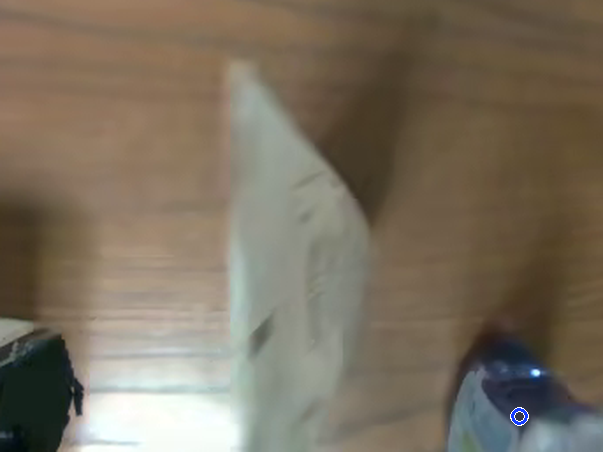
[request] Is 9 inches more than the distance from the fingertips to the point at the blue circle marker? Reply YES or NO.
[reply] YES.
